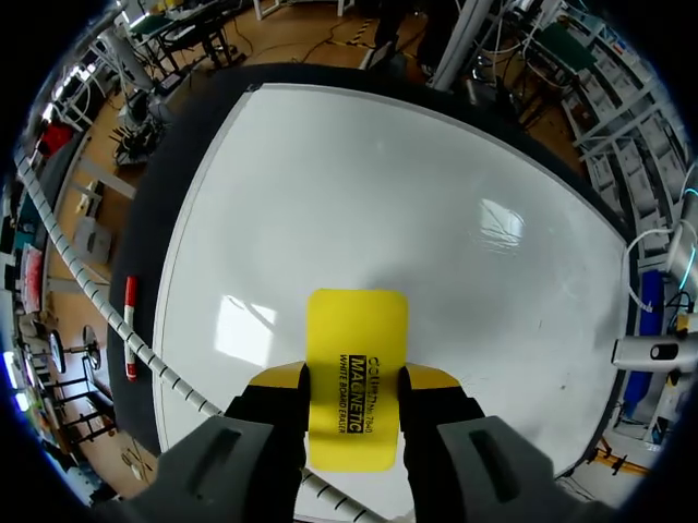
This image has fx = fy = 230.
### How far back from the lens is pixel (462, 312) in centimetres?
20.8 centimetres

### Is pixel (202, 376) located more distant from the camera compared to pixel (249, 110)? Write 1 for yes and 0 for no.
0

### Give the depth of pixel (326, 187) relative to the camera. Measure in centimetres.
21.6 centimetres

